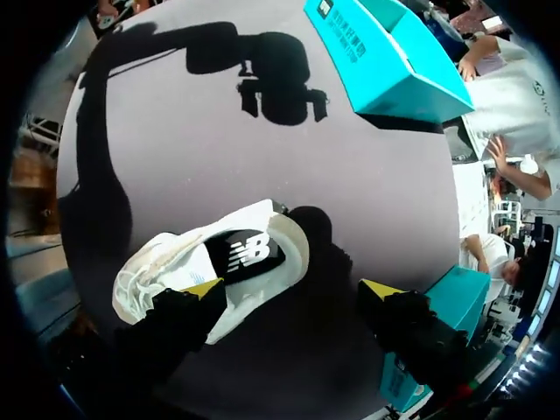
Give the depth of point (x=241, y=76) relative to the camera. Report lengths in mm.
224 mm
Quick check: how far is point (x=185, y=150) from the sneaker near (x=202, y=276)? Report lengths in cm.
17.5 cm
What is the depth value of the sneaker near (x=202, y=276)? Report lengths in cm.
13.3 cm
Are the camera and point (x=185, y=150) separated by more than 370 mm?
No
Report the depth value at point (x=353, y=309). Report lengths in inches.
11.2 in
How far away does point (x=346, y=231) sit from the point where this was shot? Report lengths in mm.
273 mm
